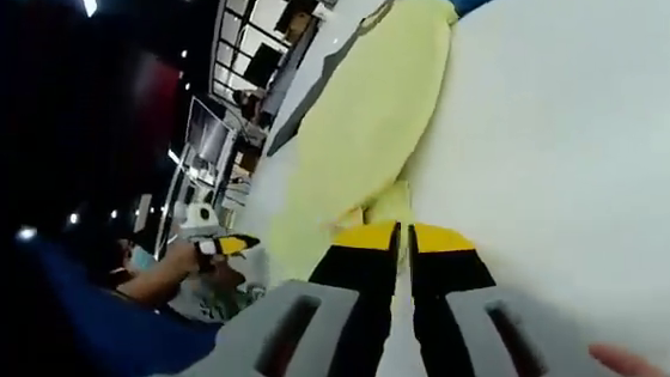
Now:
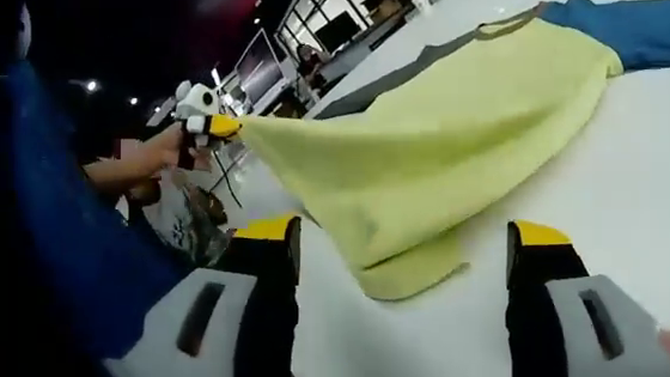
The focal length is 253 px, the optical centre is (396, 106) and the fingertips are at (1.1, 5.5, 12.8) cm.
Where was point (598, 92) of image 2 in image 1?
[447, 44]
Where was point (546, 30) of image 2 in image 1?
[406, 5]
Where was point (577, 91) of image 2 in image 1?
[433, 51]
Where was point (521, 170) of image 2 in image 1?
[410, 144]
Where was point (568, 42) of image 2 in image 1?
[422, 8]
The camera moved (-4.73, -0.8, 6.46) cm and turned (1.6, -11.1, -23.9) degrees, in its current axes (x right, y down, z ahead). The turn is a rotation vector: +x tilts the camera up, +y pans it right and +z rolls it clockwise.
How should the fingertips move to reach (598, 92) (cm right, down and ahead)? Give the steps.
Same point in image 1: (447, 44)
Lens distortion: too large to triangulate
Depth ≈ 13.7 cm
Right of the camera ≈ 14.3 cm
Down from the camera ≈ -1.0 cm
From the fingertips = (right, down, depth) - fingertips = (14.3, -1.0, 13.7) - (1.1, 5.5, 12.8) = (13.2, -6.5, 0.9) cm
Between the fingers? no
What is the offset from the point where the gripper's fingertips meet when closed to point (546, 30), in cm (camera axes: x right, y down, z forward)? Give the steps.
Same point in image 1: (406, 5)
Lens distortion: too large to triangulate
Depth ≈ 26.4 cm
Right of the camera ≈ 18.5 cm
Down from the camera ≈ -9.4 cm
From the fingertips = (right, down, depth) - fingertips = (18.5, -9.4, 26.4) - (1.1, 5.5, 12.8) = (17.4, -14.9, 13.6) cm
Between the fingers? no
